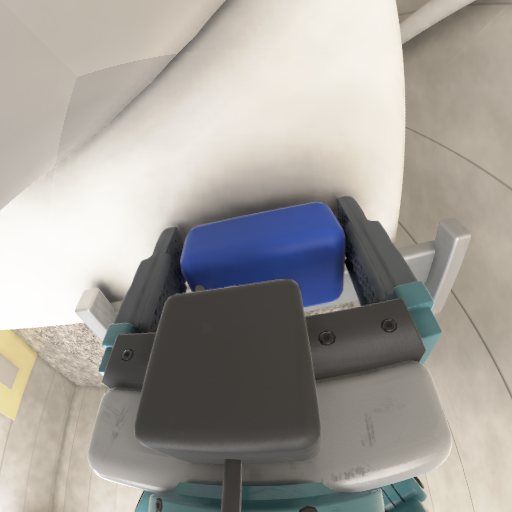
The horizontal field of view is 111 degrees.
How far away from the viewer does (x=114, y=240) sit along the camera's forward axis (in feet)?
0.54

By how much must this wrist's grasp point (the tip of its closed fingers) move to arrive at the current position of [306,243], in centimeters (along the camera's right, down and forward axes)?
(2.0, 1.0, -4.4)

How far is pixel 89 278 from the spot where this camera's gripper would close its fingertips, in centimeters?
14.4

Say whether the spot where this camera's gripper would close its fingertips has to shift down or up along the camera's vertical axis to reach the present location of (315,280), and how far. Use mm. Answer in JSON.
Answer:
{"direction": "down", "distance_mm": 27}

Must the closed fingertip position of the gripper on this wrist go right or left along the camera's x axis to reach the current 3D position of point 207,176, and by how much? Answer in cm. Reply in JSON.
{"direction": "left", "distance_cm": 2.9}

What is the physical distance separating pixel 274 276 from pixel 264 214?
0.03 m

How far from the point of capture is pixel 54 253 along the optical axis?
0.17m

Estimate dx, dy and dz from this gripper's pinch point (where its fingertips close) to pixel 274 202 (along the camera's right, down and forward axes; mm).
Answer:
(10, -17, 0)

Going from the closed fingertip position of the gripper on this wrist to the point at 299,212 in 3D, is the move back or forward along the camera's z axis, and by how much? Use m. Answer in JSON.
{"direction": "back", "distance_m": 0.030}

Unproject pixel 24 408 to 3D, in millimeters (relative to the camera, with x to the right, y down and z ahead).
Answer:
(-1989, 1310, 1375)

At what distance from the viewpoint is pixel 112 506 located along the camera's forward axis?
1.19 meters

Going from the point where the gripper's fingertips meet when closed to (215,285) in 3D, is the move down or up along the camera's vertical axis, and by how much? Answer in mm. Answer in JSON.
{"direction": "down", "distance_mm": 29}

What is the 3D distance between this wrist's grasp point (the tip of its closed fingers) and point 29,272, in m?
0.21

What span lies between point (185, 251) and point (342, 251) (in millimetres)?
74

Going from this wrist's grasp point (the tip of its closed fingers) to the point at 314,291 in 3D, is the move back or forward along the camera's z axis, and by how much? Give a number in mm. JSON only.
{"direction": "back", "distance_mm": 26}

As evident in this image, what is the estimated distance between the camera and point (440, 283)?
0.567ft

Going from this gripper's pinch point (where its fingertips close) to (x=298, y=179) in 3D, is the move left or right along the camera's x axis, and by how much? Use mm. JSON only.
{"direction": "right", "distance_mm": 23}

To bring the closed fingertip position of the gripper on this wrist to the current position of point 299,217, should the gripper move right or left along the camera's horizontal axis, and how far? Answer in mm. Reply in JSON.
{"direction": "right", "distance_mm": 19}

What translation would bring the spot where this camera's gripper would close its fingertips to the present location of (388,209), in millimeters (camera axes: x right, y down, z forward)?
(90, -17, 8)

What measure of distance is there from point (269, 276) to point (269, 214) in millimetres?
32
